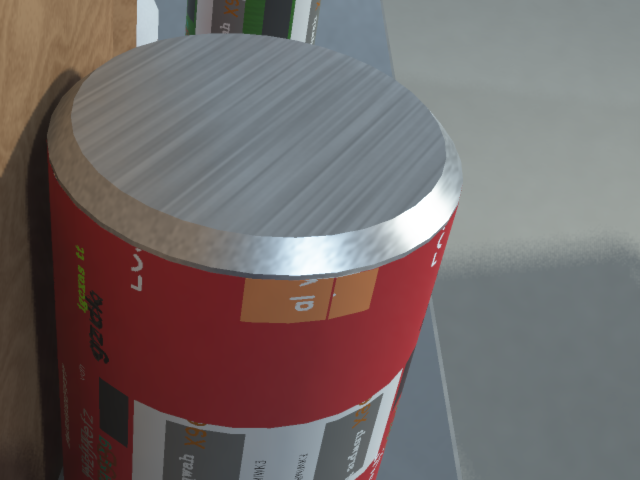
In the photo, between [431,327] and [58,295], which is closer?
[58,295]

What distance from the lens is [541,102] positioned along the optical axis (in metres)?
2.236

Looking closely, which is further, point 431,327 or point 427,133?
point 431,327

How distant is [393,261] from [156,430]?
53 millimetres

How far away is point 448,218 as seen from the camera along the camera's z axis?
0.152m

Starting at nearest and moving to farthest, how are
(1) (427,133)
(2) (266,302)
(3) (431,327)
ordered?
(2) (266,302) → (1) (427,133) → (3) (431,327)

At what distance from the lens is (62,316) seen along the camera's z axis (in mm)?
165

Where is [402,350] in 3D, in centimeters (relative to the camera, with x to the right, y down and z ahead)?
(1.5, 2.0, 16.6)

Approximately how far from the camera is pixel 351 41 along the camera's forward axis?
1.433 feet

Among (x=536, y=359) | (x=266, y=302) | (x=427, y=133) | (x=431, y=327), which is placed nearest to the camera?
(x=266, y=302)

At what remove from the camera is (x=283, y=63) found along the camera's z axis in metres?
0.178

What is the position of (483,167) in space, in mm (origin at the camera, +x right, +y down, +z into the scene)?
(355, -158, 1963)

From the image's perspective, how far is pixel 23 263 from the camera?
0.165 metres

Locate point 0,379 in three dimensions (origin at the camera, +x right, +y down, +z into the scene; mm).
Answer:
(-57, 25, 161)

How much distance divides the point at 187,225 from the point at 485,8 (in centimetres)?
264.2

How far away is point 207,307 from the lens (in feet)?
0.455

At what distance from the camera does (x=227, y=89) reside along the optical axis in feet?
0.547

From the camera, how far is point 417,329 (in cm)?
17.0

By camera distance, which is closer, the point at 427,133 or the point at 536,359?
the point at 427,133

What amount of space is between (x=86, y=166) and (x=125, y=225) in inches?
0.53

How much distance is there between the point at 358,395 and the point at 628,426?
4.535ft
